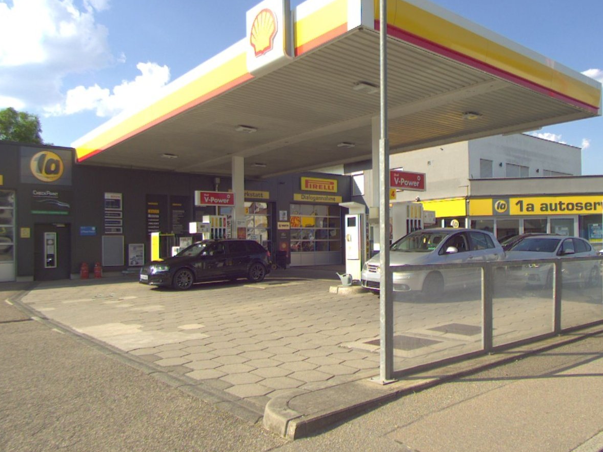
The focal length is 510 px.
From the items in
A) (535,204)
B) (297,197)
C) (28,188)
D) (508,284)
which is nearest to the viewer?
(508,284)

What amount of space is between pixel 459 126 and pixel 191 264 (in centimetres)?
925

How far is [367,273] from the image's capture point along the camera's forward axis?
11155 millimetres

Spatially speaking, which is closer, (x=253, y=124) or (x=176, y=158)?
(x=253, y=124)

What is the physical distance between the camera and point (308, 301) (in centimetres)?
1095

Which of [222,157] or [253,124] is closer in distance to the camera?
[253,124]

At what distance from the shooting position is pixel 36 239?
20.2 meters

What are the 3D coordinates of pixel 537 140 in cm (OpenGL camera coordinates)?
(1312, 457, -2788)

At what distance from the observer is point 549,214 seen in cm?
2318

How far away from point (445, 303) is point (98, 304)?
8017 mm

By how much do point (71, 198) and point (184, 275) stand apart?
8547mm

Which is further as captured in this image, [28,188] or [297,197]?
[297,197]

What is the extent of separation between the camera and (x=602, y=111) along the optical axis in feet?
44.5

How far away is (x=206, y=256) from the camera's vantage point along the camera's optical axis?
1556 cm

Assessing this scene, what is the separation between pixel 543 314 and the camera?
8.73 meters

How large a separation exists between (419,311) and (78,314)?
7.01m

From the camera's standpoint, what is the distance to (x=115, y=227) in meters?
21.7

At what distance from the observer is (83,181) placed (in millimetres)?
21026

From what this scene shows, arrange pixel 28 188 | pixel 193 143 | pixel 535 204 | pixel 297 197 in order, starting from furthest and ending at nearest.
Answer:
pixel 297 197, pixel 535 204, pixel 28 188, pixel 193 143

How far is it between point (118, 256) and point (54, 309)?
34.2ft

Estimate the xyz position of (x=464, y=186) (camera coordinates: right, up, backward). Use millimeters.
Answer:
(7784, 1804, -24111)

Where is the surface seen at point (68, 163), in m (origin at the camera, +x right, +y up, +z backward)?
(-9.31, 2.39, -20.71)

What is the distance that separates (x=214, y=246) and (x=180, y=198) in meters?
7.31
